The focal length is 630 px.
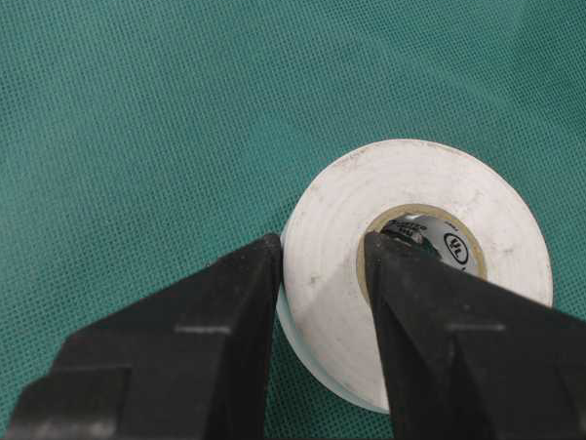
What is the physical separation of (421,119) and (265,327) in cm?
10.3

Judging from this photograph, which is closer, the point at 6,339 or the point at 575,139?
the point at 6,339

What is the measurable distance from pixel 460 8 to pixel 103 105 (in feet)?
0.40

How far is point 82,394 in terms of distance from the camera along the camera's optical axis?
0.07 metres

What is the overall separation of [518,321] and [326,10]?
14.3cm

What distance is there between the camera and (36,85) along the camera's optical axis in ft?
0.59

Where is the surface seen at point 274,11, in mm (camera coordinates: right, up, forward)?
(-6, 66, 201)

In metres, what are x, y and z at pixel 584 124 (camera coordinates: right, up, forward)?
(0.097, 0.032, 0.211)

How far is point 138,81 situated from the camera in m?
0.19

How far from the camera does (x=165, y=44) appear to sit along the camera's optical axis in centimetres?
19.2

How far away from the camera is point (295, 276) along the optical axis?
6.28 inches

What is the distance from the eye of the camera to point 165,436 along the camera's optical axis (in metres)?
0.07

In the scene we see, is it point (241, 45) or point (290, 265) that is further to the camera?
point (241, 45)

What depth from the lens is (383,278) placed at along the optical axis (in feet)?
0.40

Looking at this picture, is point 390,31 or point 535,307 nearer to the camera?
point 535,307

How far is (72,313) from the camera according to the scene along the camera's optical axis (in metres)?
0.17

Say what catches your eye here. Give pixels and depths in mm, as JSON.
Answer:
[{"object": "worktop", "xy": [131, 102], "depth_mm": 185}, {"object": "white tape roll", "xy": [405, 175], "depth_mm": 171}]
